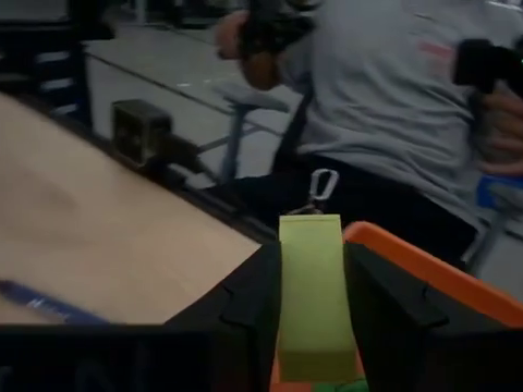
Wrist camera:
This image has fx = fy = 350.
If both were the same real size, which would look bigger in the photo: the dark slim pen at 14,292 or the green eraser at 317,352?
the green eraser

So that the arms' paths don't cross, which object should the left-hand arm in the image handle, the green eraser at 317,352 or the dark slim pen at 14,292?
the dark slim pen

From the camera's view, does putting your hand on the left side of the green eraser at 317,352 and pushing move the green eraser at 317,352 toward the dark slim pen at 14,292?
no

